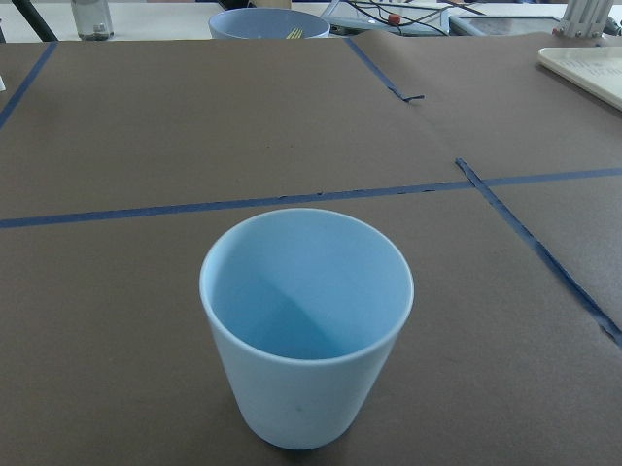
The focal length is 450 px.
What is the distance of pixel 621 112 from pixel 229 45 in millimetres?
492

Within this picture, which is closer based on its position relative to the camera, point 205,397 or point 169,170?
point 205,397

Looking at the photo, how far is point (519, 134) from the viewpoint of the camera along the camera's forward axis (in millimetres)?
453

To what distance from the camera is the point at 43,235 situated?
11.79 inches

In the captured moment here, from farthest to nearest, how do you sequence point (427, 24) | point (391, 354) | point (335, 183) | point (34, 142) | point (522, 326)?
point (427, 24)
point (34, 142)
point (335, 183)
point (522, 326)
point (391, 354)

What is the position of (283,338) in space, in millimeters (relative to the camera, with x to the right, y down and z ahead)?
(-14, 51, 223)

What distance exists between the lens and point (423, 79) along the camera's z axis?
55.8 cm

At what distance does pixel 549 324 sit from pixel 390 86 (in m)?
0.356

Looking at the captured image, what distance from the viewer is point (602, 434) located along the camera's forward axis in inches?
8.34

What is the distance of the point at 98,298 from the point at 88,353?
0.127 ft

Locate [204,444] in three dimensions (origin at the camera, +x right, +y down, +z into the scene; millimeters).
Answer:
(-47, 92, 199)

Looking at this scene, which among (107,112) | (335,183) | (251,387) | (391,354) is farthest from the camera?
(107,112)

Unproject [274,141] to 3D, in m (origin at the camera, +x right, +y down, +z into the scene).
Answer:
(-0.034, -0.087, 0.415)

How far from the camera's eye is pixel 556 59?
0.633 meters

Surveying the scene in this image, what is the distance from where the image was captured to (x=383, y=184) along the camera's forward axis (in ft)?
1.210

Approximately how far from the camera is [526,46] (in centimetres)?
68.9

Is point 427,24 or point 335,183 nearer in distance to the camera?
point 335,183

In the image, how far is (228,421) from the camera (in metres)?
0.208

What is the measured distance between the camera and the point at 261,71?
0.549 meters

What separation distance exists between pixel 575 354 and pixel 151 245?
262mm

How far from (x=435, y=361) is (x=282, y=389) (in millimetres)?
117

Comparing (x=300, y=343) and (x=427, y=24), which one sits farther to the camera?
(x=427, y=24)

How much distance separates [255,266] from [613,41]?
820 mm
